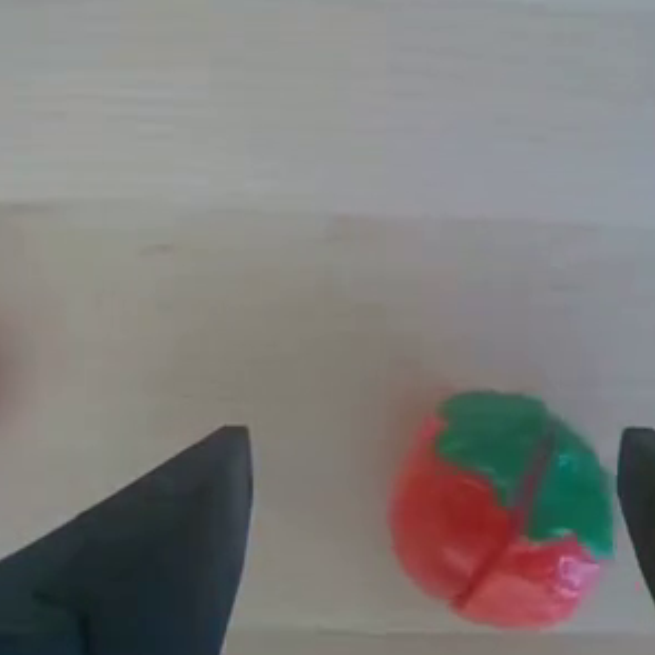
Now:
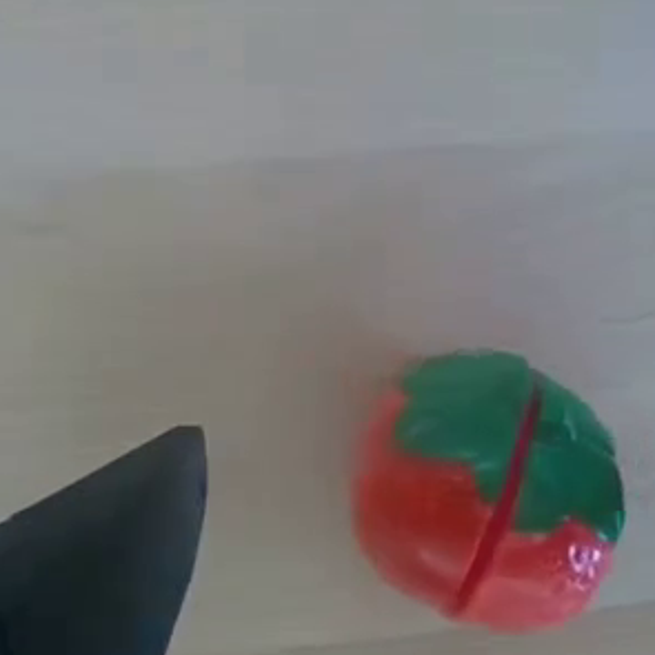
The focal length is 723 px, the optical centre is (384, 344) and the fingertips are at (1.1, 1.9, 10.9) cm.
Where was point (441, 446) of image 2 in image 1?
[470, 461]
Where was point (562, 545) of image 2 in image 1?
[555, 555]
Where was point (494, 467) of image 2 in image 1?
[509, 483]
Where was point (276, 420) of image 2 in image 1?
[331, 429]
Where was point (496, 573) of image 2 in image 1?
[499, 571]
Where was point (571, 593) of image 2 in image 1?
[559, 598]
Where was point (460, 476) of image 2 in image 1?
[481, 487]
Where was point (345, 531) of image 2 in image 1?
[381, 526]
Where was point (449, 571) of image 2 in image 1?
[462, 565]
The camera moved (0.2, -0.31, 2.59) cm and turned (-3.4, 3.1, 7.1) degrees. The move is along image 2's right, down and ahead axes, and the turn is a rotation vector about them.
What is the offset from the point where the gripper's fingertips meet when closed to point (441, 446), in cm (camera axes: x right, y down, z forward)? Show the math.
Match in image 1: (470, 461)
Lens distortion: small
Corrected for the turn = (470, 461) rotated by (3.4, -3.1, -7.1) degrees = (441, 408)
Parallax in y = 408 - 446 = -38 px
Pixels from centre = 408 - 344 = 64 px
Depth = (focal length · move down - pixels from centre · move ahead) / parallax = (723 · (-0.31) - 64 · 2.59) / (-38) = (-224.13 - 165.76) / (-38) = -389.89 / (-38) = 10.3 cm
Right of the camera = (x - centre x) · depth / focal length = (441 - 384) · 10.3 / 723 = 0.8 cm
Down from the camera = (y - centre y) · depth / focal length = (446 - 344) · 10.3 / 723 = 1.5 cm
Offset = (right, down, depth) - fingertips = (0.8, 1.5, 10.3) - (1.1, 1.9, 10.9) = (-0.3, -0.4, -0.6) cm
Between the fingers? yes
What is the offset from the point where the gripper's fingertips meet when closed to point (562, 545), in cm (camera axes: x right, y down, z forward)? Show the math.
Match in image 1: (555, 555)
Lens distortion: small
Corrected for the turn = (555, 555) rotated by (3.4, -3.1, -7.1) degrees = (534, 487)
Parallax in y = 487 - 545 = -58 px
Pixels from centre = 487 - 344 = 143 px
Depth = (focal length · move down - pixels from centre · move ahead) / parallax = (723 · (-0.31) - 143 · 2.59) / (-58) = (-224.13 - 370.37) / (-58) = -594.5 / (-58) = 10.2 cm
Right of the camera = (x - centre x) · depth / focal length = (562 - 384) · 10.2 / 723 = 2.5 cm
Down from the camera = (y - centre y) · depth / focal length = (545 - 344) · 10.2 / 723 = 2.8 cm
Offset = (right, down, depth) - fingertips = (2.5, 2.8, 10.2) - (1.1, 1.9, 10.9) = (1.4, 0.9, -0.7) cm
Between the fingers? yes
